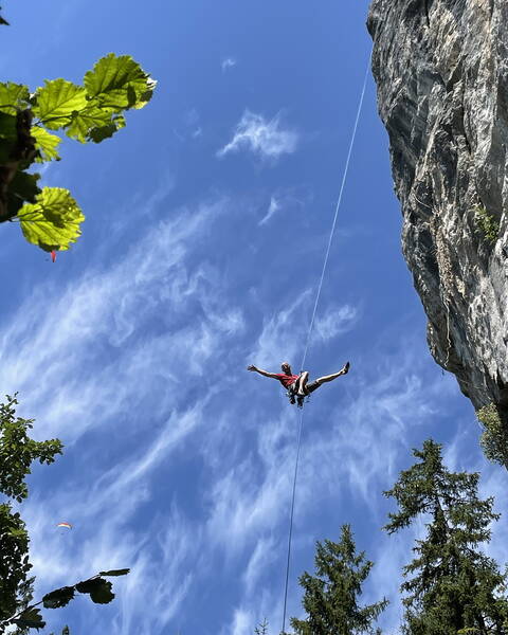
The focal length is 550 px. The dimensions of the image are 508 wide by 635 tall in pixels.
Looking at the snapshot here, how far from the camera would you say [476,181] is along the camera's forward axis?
13250mm

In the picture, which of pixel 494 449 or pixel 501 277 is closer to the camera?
pixel 501 277

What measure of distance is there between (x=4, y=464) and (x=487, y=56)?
42.8 feet

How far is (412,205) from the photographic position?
18609 millimetres

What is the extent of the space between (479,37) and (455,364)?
33.7 ft

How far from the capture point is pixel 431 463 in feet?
68.7

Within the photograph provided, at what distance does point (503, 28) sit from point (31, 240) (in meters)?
12.7

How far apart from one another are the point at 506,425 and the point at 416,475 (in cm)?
721

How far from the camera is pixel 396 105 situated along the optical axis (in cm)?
1858

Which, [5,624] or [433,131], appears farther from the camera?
[433,131]

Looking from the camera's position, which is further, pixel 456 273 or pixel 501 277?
pixel 456 273

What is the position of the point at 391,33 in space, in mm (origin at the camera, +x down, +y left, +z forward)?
(-9990, -4818, 19469)

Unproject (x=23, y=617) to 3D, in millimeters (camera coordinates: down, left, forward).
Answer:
(952, 730, 1757)

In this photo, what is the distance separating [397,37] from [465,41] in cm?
490

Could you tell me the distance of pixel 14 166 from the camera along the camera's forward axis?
0.98 m

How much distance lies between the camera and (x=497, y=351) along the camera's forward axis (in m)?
13.1

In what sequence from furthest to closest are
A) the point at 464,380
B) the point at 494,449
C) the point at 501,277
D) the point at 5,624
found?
the point at 464,380 → the point at 494,449 → the point at 501,277 → the point at 5,624

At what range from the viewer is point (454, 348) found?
61.1ft

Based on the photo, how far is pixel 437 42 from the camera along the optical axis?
16.4 meters

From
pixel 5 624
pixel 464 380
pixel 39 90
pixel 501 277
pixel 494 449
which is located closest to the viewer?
pixel 39 90

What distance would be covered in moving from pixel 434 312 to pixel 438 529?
768cm

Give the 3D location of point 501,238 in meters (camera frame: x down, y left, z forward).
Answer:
(-1.78, -5.57, 12.48)

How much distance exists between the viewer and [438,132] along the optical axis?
52.1 feet
